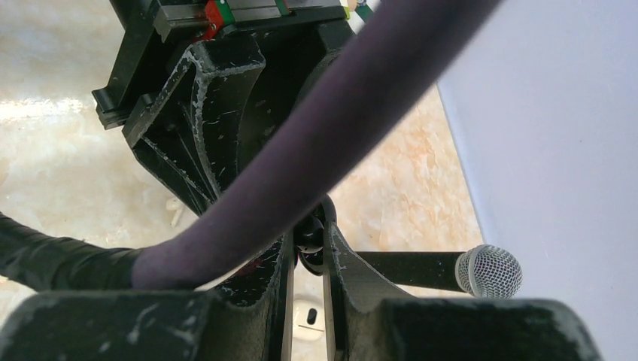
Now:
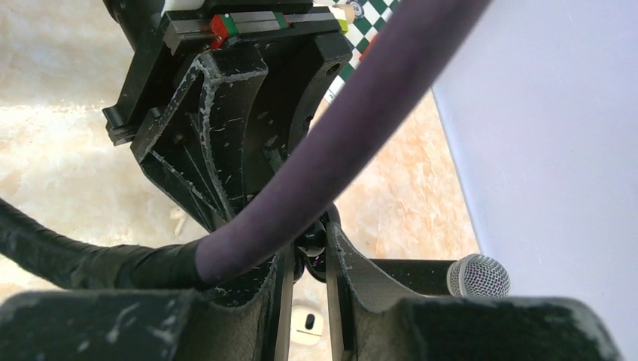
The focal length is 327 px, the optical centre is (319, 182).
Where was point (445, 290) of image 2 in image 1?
[453, 283]
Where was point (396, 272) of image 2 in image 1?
[401, 265]
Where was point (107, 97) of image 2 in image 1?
[99, 82]
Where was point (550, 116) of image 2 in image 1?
[558, 106]
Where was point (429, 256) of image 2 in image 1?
[435, 249]
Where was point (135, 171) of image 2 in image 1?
[130, 160]
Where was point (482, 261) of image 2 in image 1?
[493, 251]
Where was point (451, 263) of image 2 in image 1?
[460, 254]
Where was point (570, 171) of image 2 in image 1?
[579, 161]
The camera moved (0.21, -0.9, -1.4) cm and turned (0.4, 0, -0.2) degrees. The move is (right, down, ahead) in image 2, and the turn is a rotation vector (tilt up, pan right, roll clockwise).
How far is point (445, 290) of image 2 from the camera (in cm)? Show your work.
Same point in image 1: (453, 283)
Lens distortion: small
Without the rotation = (453, 283) rotated by (-0.4, 0, 0.2) degrees = (453, 286)
Shift in x = 453 - 445 = 8 px, too small to triangulate
Depth by eye ≈ 32.2 cm
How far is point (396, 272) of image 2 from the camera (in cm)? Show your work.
Same point in image 1: (401, 265)
Lens distortion: small
Without the rotation = (401, 265) rotated by (-0.4, 0, 0.2) degrees = (401, 268)
Shift in x = 401 - 396 = 5 px, too small to triangulate
Depth by eye ≈ 37.9 cm
